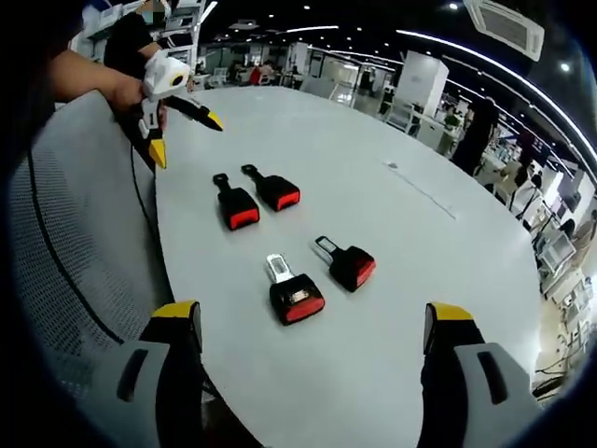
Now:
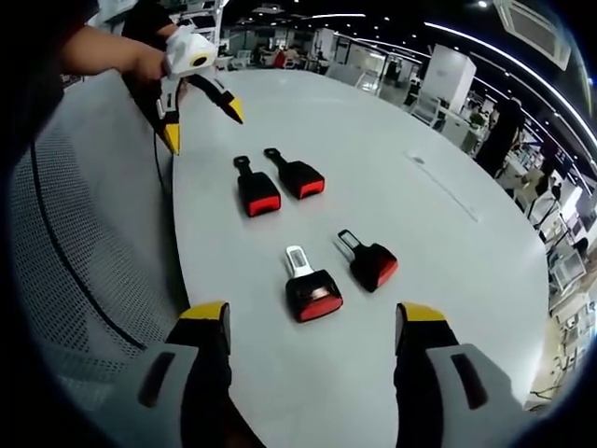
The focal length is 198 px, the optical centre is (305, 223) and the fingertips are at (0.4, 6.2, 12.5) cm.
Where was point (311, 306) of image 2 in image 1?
[294, 309]
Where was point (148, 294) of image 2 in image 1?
[139, 301]
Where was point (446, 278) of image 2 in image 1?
[426, 273]
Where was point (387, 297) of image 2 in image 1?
[368, 295]
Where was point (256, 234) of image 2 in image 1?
[238, 246]
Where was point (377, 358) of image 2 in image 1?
[366, 356]
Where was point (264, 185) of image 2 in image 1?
[243, 199]
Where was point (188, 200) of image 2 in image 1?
[171, 217]
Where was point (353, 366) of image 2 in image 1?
[342, 363]
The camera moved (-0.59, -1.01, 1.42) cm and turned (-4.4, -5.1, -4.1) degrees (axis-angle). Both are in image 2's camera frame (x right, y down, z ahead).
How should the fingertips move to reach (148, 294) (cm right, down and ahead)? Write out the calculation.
Match in image 1: (139, 301)
Lens distortion: too large to triangulate
Depth by eye: about 14.9 cm
Right of the camera: about -16.5 cm
Down from the camera: about 7.5 cm
Offset = (right, down, depth) - fingertips = (-16.5, 7.5, 14.9) - (0.4, 6.2, 12.5) = (-16.9, 1.3, 2.4) cm
If I closed now, would that point be between the fingertips? no
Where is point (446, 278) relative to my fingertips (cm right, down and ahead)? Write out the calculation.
Match in image 1: (426, 273)
Lens distortion: too large to triangulate
Depth by eye: about 25.0 cm
Right of the camera: about 22.5 cm
Down from the camera: about 8.9 cm
Offset = (right, down, depth) - fingertips = (22.5, 8.9, 25.0) - (0.4, 6.2, 12.5) = (22.1, 2.7, 12.5) cm
If I closed now, would that point be between the fingertips? no
